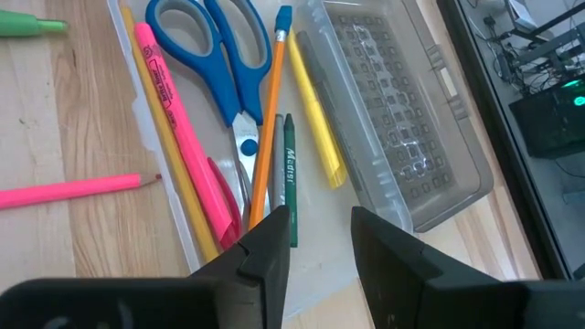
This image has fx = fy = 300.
the orange pencil located at x=267, y=120 observed depth = 7.5in.
dist the pink highlighter located at x=178, y=123 to pixel x=154, y=127 = 0.7in.
depth margin pixel x=144, y=78 over pixel x=22, y=149 = 1.0in.
closer to camera (the yellow marker located at x=315, y=120 vs pixel x=500, y=204) = The yellow marker located at x=315, y=120.
the pink highlighter located at x=178, y=123 depth value = 6.4in.
larger camera distance pixel x=403, y=117 or pixel x=109, y=37 = Pixel x=403, y=117.
farther item, pixel x=154, y=127 vs pixel x=112, y=315 = Pixel x=154, y=127.
